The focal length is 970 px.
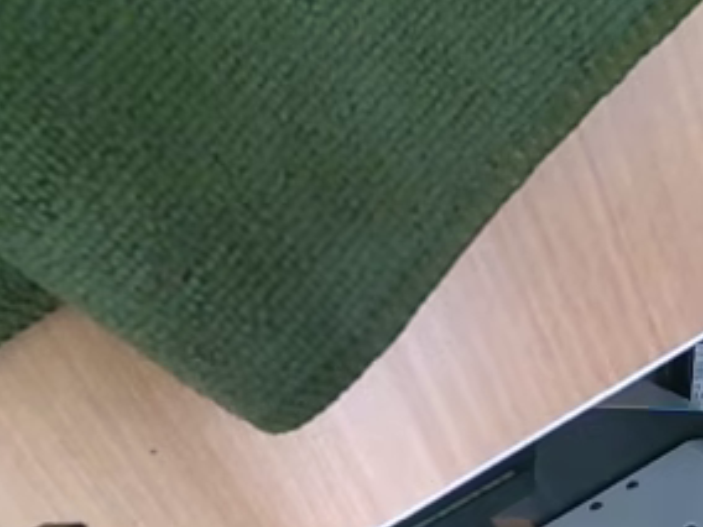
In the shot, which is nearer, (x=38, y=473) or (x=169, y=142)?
(x=169, y=142)

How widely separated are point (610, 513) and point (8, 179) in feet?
2.539

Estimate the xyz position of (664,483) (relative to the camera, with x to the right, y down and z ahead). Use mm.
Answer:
(277, 195, 830)

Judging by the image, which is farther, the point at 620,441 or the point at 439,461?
the point at 620,441

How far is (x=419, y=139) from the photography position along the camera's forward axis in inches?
5.59

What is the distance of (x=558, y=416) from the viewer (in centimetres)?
18.3

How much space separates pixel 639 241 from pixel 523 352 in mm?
31

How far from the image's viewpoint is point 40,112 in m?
0.128

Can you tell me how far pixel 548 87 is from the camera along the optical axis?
0.144 m

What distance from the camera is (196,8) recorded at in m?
0.131

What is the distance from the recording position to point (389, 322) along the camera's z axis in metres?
0.147

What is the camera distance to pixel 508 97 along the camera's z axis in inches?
5.64

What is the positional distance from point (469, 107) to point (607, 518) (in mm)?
739

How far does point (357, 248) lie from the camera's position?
0.468 ft

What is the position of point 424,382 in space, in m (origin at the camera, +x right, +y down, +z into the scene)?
(0.013, 0.022, 0.174)

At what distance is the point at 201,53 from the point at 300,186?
0.074 ft

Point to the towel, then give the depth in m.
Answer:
[125, 3], 0.128 m

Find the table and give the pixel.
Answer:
(600,273)

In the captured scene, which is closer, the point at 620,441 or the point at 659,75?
the point at 659,75
